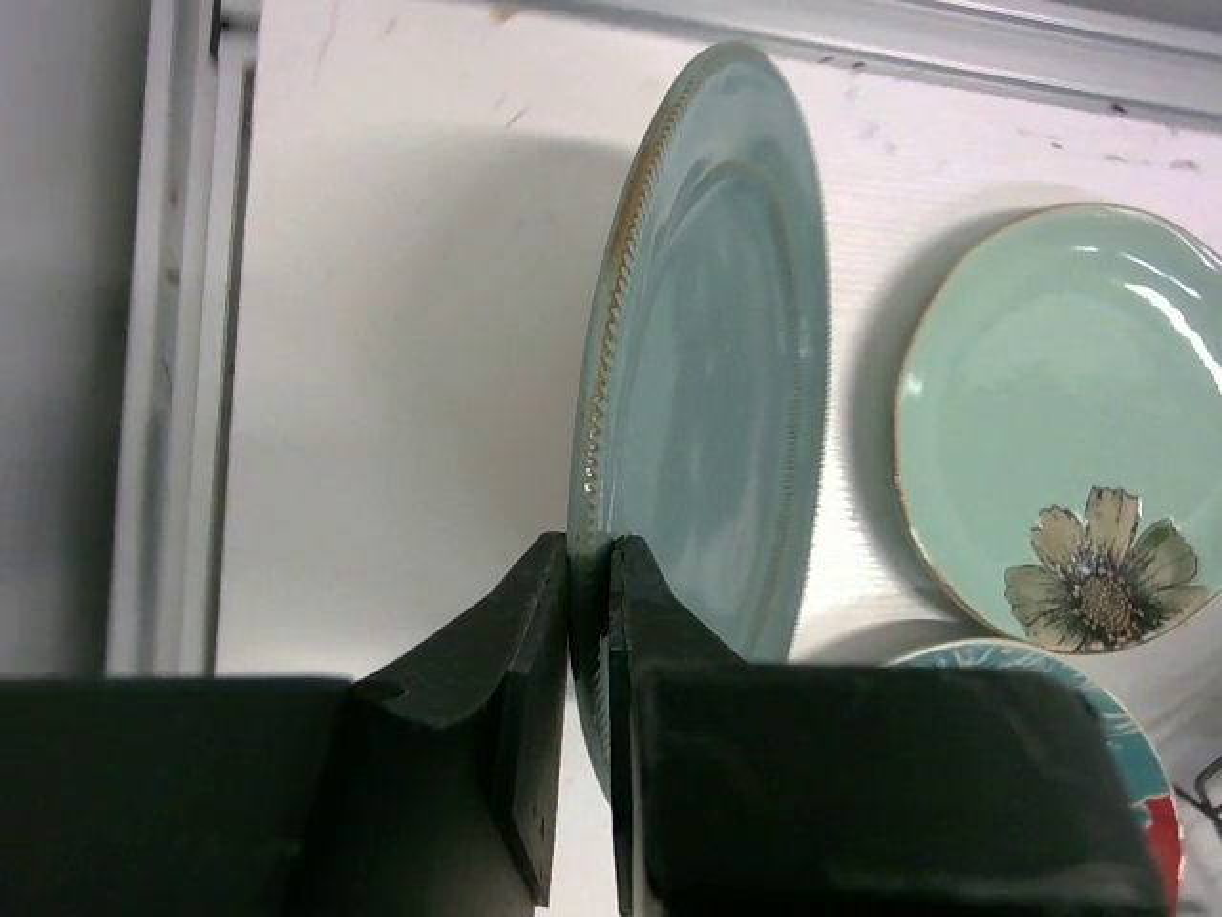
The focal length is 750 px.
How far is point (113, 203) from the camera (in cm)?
33.7
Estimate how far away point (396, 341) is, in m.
0.29
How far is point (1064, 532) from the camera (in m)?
0.34
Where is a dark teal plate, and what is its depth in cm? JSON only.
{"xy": [716, 383], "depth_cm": 21.0}
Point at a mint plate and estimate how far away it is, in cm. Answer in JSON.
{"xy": [1070, 421], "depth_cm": 33.5}
